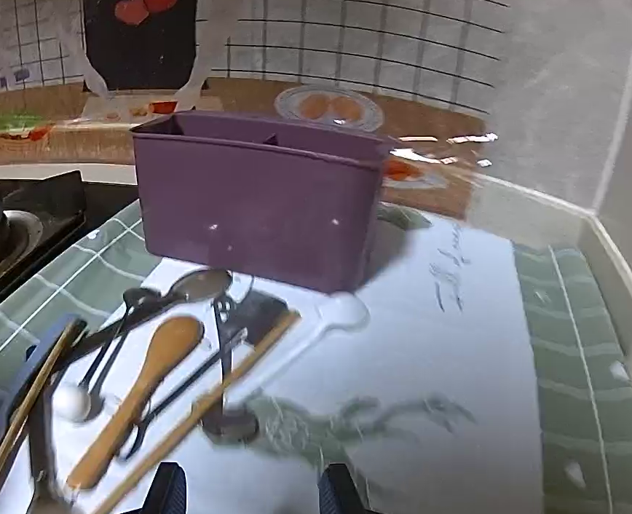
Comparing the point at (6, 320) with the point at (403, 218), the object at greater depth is the point at (403, 218).
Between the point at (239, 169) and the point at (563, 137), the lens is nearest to the point at (239, 169).
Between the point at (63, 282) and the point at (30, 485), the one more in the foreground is the point at (30, 485).
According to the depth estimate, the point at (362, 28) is 420mm from the camera.
